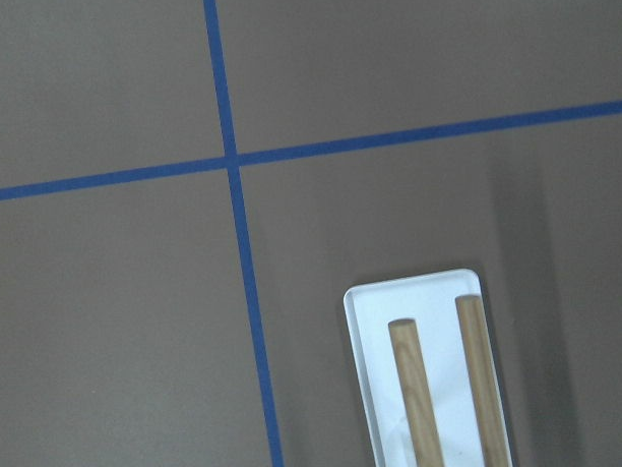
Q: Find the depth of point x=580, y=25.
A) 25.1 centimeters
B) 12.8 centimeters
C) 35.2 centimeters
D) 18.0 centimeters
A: C) 35.2 centimeters
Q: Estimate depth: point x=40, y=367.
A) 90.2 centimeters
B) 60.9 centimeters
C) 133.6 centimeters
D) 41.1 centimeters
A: D) 41.1 centimeters
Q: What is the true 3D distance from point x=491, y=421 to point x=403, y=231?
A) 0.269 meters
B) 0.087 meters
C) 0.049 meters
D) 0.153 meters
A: D) 0.153 meters
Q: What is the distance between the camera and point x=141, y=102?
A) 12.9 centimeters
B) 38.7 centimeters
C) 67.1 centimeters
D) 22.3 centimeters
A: B) 38.7 centimeters
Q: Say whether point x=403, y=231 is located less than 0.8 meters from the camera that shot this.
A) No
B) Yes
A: B) Yes
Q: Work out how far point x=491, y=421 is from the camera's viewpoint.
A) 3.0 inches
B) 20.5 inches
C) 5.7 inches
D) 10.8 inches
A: D) 10.8 inches
